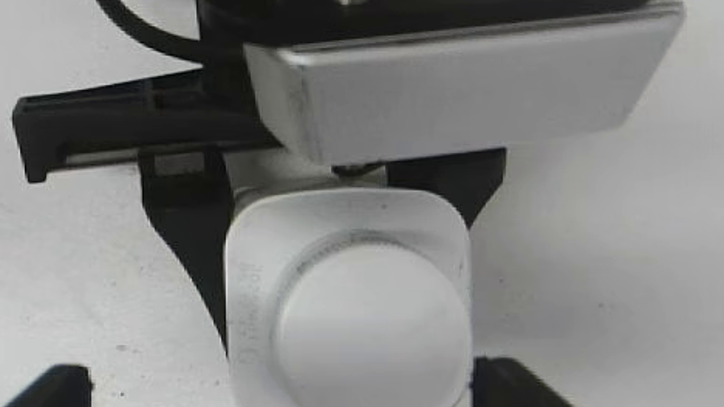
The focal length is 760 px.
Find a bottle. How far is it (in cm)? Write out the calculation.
Pixel: (252, 305)
Edge pixels: (226, 311), (471, 311)
Apparent span = 471 - 226 = 245 px
Actual span ≈ 5.6 cm
Distance from the camera = focal length × actual span / apparent span = 760 × 5.6 / 245 = 17.4 cm
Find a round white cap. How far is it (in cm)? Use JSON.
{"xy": [370, 336], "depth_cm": 15.4}
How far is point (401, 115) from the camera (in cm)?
13.2
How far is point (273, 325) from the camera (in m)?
0.163
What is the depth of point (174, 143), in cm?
20.4
